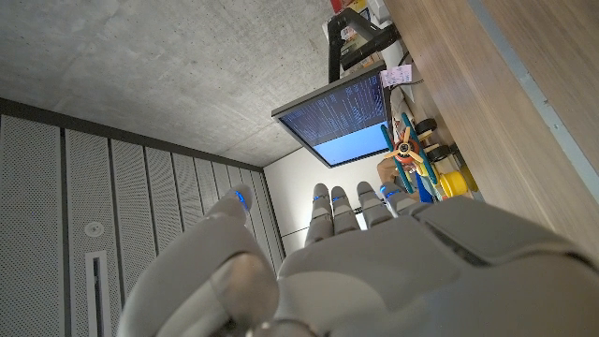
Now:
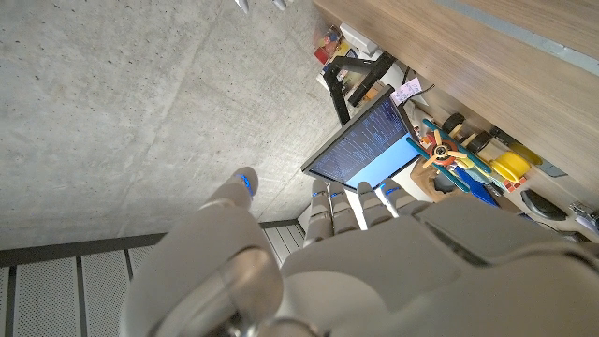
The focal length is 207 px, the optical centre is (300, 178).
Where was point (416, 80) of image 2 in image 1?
[409, 67]
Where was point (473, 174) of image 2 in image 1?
[424, 182]
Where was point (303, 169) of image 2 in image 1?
[273, 115]
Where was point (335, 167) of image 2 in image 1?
[307, 126]
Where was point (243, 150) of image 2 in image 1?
[223, 73]
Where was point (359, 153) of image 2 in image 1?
[334, 122]
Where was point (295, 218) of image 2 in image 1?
[261, 166]
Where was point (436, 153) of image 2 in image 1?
[399, 149]
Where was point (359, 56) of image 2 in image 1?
[371, 20]
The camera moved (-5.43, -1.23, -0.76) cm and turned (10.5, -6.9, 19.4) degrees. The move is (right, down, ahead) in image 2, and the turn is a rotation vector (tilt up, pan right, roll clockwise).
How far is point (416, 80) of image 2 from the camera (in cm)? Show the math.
Same point in image 1: (409, 67)
Lens distortion: small, but non-square pixels can throw off triangulation
Estimated depth ≈ 57.5 cm
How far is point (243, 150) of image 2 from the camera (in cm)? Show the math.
Same point in image 1: (223, 73)
Lens distortion: small, but non-square pixels can throw off triangulation
Estimated depth ≈ 134.5 cm
